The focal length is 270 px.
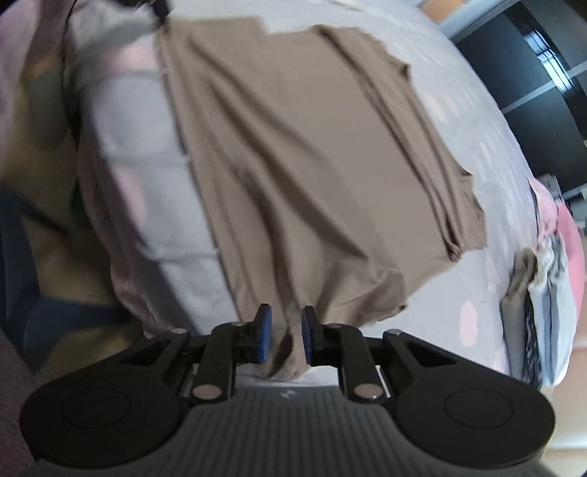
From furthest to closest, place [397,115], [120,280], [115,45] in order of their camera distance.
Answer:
[397,115] → [120,280] → [115,45]

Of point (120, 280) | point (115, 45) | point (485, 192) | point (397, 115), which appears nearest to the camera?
point (115, 45)

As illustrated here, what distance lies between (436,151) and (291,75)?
262mm

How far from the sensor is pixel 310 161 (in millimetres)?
251

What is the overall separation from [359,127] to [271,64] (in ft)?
0.434

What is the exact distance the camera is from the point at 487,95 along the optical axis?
39.30 inches

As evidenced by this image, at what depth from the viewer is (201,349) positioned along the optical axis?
0.082m

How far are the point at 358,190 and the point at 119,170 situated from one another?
23.2 centimetres

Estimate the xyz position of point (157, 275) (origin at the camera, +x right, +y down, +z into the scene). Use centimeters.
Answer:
(-10.9, 2.2, 20.5)

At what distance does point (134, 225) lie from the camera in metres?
0.195

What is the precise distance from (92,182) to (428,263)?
1.510 feet

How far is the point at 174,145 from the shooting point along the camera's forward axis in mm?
204

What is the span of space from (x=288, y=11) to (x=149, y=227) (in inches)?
16.28

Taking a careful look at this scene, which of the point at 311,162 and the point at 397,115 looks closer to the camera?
the point at 311,162

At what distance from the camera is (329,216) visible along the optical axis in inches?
9.19

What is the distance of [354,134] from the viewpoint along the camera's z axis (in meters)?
0.301

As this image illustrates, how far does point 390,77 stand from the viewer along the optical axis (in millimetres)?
374

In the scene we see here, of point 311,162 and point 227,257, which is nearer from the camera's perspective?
point 227,257

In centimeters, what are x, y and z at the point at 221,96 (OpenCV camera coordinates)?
(-6.6, -14.3, 22.6)

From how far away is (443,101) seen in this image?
0.525m

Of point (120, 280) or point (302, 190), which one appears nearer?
point (302, 190)

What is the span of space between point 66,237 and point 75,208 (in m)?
0.076

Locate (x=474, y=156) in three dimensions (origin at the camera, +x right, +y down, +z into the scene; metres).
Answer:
(0.442, -0.221, 0.526)
